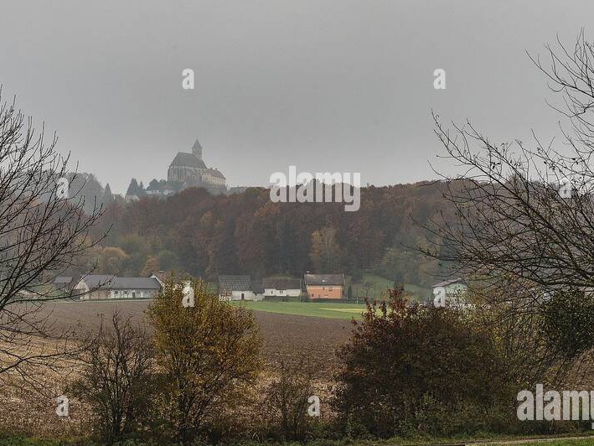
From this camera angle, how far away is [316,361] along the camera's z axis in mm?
35725

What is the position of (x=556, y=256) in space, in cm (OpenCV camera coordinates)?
(309, 40, 886)

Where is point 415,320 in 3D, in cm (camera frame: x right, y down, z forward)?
(399, 330, 2522)

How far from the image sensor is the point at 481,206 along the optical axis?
1088 centimetres

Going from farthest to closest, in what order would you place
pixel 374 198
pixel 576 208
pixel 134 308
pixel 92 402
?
pixel 374 198 > pixel 134 308 > pixel 92 402 > pixel 576 208

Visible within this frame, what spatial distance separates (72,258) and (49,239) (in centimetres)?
101

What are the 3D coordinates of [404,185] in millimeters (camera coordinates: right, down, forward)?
(9335, -3234, 65067)

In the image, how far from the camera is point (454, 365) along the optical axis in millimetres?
24926

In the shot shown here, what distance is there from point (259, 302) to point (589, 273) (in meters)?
62.6

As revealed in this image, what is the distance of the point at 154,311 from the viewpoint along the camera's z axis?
82.9 feet

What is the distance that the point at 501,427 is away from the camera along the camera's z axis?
2382 centimetres

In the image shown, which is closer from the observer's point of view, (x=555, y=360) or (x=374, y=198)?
(x=555, y=360)

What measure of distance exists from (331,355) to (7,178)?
959 inches

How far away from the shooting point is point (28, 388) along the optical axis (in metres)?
29.8

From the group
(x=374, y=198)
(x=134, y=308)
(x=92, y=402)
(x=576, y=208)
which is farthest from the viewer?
(x=374, y=198)

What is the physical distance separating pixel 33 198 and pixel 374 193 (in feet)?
191

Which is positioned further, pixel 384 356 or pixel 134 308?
pixel 134 308

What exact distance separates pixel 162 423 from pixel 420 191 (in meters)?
43.3

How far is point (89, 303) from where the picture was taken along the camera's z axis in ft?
216

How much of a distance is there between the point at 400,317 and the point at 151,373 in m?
8.38

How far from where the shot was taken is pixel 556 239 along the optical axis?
29.3ft

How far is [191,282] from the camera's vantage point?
27.0 meters

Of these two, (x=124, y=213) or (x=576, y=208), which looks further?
(x=124, y=213)
